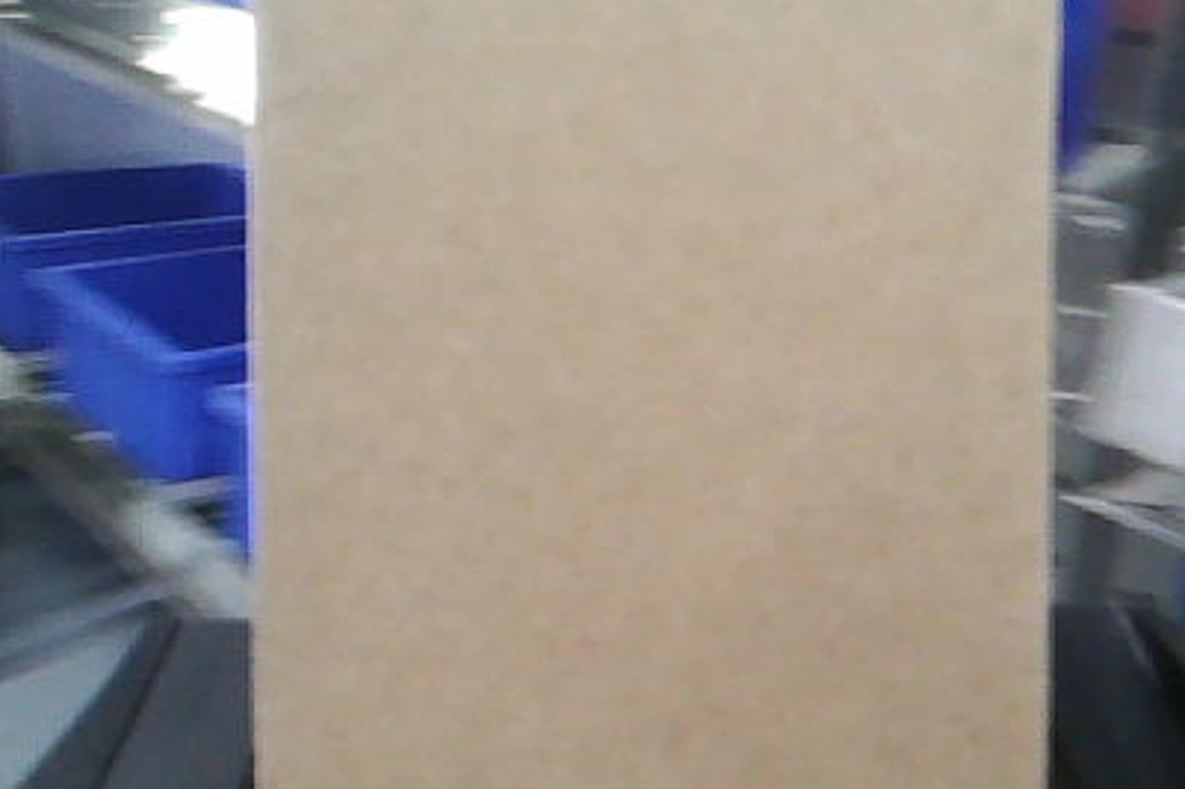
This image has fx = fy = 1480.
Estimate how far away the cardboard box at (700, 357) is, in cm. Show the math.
True size ≈ 4.8 cm
Opposite edges: (255, 357), (1047, 357)
Size in the image = 1047 - 255 = 792 px
Distance from the camera = focal length × true size / size in the image = 1480 × 4.8 / 792 = 9.0 cm
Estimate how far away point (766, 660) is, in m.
0.09
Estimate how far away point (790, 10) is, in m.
0.09
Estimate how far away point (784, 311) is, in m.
0.09
